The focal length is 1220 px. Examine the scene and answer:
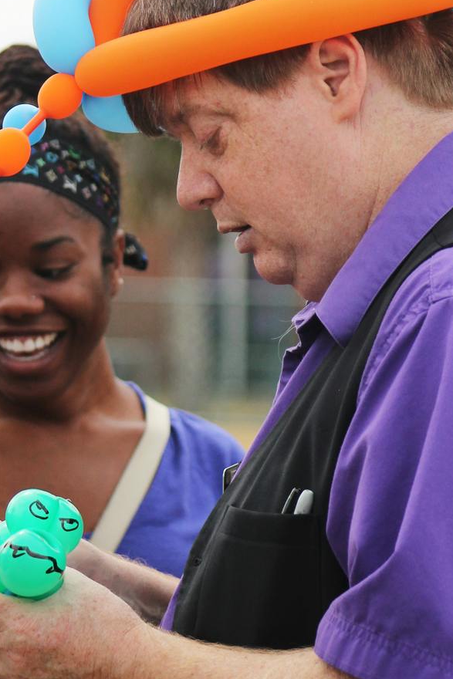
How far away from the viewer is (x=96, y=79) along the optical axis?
1854 mm

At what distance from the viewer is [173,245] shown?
30.6 metres

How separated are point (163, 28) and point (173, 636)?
86cm

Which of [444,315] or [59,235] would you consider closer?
[444,315]

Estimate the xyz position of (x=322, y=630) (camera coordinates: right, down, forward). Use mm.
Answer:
(118, 357, 1504)

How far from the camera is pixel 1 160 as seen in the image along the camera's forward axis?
1961 mm

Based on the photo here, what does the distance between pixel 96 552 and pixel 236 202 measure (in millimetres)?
934

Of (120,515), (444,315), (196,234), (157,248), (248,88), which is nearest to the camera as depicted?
(444,315)

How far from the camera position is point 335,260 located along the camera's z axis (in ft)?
6.06

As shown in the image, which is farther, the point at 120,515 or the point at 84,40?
the point at 120,515

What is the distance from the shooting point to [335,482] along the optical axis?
1602mm

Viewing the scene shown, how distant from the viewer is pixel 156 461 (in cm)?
303

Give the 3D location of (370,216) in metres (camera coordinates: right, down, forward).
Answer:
(0.21, -0.18, 1.79)

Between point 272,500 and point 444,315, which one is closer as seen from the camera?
point 444,315

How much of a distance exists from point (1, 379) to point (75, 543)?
1261 millimetres

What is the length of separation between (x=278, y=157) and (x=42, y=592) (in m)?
0.70

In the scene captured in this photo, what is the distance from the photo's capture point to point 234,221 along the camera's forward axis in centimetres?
190

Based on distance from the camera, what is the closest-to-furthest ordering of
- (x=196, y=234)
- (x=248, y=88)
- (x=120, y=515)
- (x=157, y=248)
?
1. (x=248, y=88)
2. (x=120, y=515)
3. (x=196, y=234)
4. (x=157, y=248)

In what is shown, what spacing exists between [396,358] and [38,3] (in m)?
0.89

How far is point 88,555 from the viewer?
8.05 feet

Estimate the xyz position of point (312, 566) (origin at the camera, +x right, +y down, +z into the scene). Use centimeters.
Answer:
(12, 31, 168)

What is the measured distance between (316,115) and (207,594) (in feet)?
2.37

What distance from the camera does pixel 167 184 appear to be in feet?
70.7
